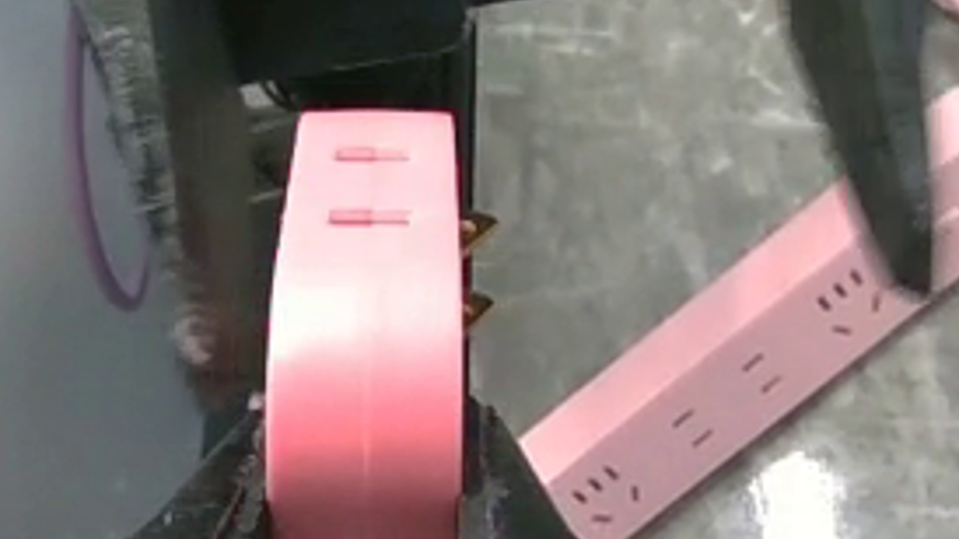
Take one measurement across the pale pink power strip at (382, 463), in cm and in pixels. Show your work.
Real size ≈ 1.6 cm
Endpoints: (267, 463), (460, 463)
Size in pixels = 460 - 267 = 193 px
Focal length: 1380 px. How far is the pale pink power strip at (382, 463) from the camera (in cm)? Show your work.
Depth = focal length × real size / size in pixels = 1380 × 1.6 / 193 = 11.4 cm
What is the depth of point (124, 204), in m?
0.665
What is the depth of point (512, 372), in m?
0.519
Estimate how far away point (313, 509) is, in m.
0.114
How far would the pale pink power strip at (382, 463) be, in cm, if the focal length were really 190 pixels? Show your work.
Depth = focal length × real size / size in pixels = 190 × 1.6 / 193 = 1.6 cm
